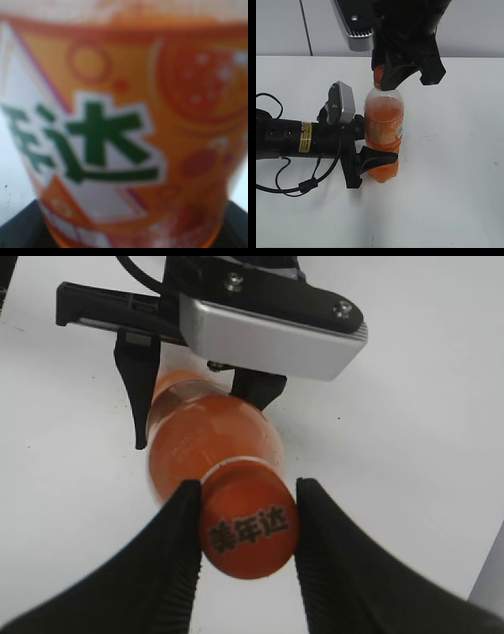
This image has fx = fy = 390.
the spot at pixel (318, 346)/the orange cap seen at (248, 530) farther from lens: The spot at pixel (318, 346)
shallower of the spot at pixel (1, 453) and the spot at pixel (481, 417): The spot at pixel (1, 453)
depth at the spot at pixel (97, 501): 32.8 centimetres
